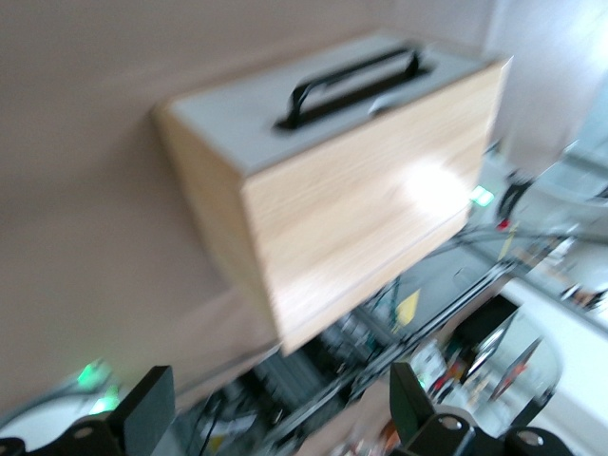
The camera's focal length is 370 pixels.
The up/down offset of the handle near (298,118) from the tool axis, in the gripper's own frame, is 0.16 meters up.
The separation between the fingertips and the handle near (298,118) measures 0.26 meters.
